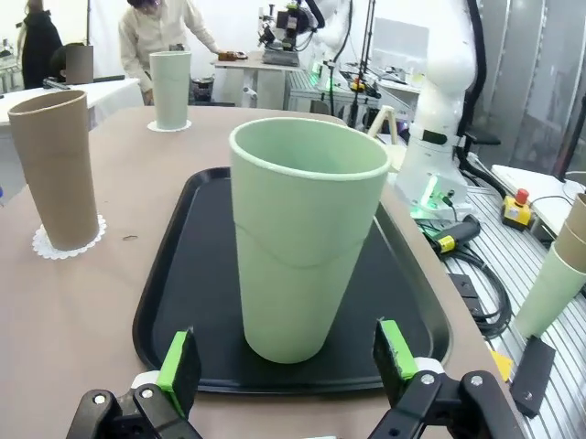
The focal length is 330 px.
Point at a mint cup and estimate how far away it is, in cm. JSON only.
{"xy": [309, 177], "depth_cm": 13.4}
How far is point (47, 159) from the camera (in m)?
0.24
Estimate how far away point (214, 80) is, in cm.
263.3
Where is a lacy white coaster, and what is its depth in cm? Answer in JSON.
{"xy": [43, 249], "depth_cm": 28.5}
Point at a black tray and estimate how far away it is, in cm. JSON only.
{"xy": [192, 290], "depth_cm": 26.6}
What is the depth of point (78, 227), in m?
0.29
